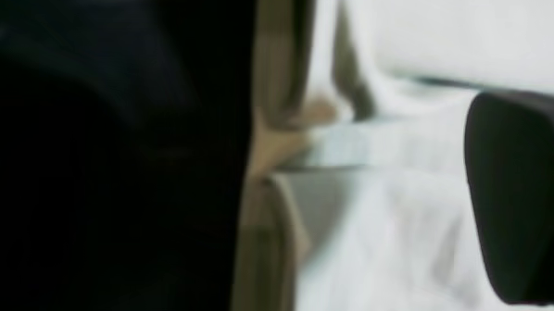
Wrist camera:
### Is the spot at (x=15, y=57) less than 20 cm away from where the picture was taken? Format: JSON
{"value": true}

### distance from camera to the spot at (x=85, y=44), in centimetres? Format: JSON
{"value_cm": 11.5}

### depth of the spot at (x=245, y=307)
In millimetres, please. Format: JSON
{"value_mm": 134}

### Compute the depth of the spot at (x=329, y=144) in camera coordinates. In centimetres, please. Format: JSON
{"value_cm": 11.2}

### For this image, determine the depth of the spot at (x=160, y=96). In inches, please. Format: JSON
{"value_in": 4.8}

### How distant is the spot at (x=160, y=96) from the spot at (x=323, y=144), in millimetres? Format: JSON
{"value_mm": 41}

